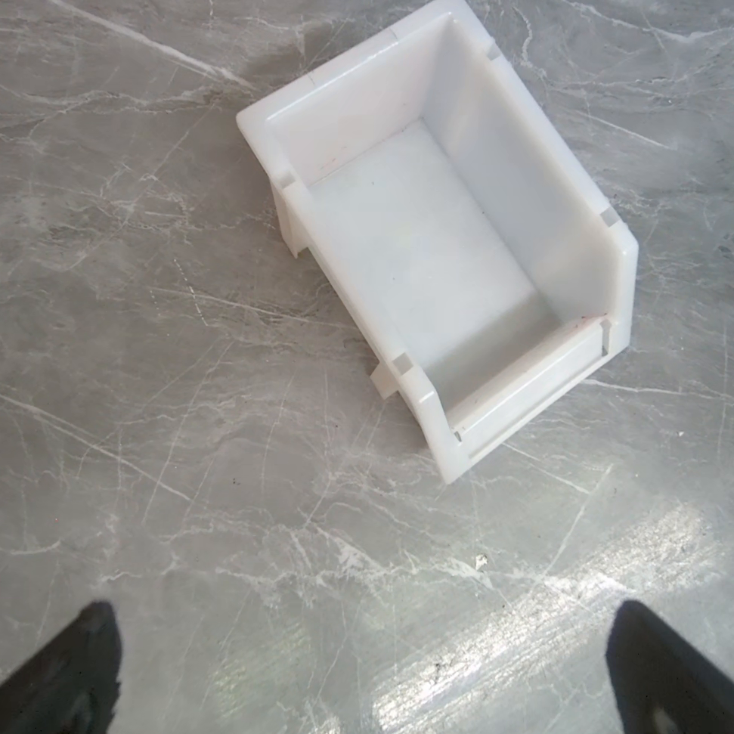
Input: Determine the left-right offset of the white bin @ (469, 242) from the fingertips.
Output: Right 0.057 m.
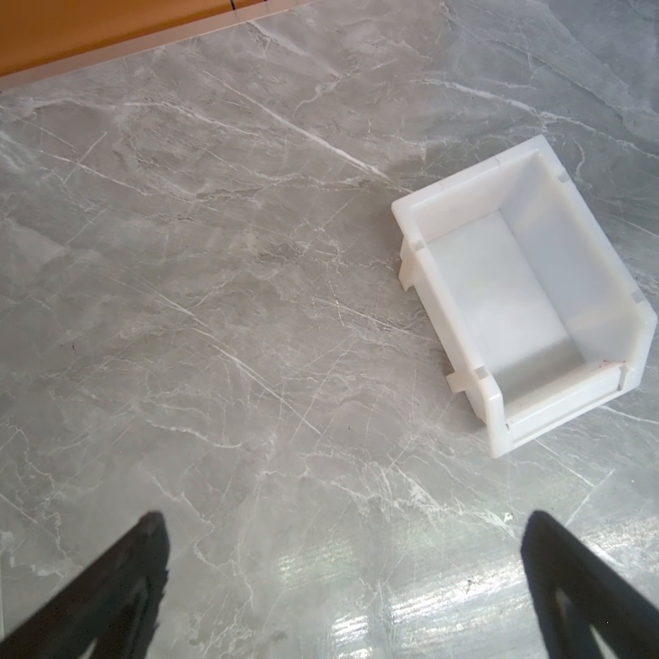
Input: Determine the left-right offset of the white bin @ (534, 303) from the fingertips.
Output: Right 0.158 m.
